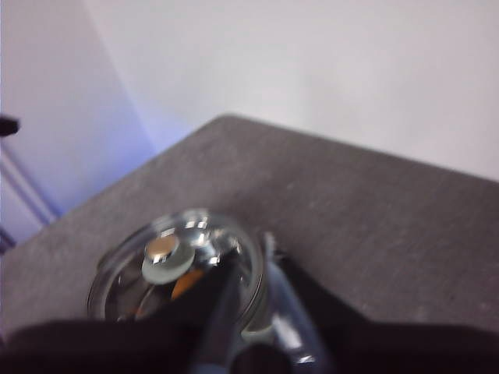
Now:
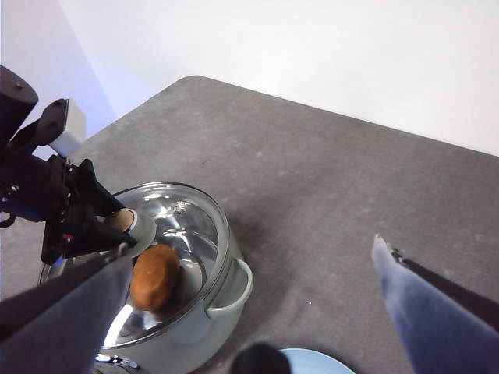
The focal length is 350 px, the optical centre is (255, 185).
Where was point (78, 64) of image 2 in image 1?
[123, 104]
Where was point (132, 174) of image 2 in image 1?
[170, 204]
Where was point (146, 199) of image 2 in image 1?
[185, 226]
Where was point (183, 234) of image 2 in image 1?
[219, 260]
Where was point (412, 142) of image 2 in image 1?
[442, 176]
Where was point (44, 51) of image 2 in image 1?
[93, 93]
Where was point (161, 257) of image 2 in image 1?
hidden
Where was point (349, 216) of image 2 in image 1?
[381, 247]
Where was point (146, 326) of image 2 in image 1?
hidden
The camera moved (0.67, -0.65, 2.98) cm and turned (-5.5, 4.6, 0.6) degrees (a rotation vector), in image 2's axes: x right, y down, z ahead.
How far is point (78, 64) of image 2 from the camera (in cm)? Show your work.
In image 1: (123, 104)
Lens distortion: small
Corrected for the turn = (123, 104) rotated by (5.5, -4.6, -0.6) degrees = (84, 66)
Shift in x = 84 − 78 = 6 px, too small to triangulate
Depth by eye ≈ 123.6 cm
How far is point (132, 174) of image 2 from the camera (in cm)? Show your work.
In image 1: (170, 204)
Lens distortion: small
Corrected for the turn = (170, 204) rotated by (5.5, -4.6, -0.6) degrees = (140, 171)
Shift in x = 140 − 132 = 8 px, too small to triangulate
Depth by eye ≈ 75.6 cm
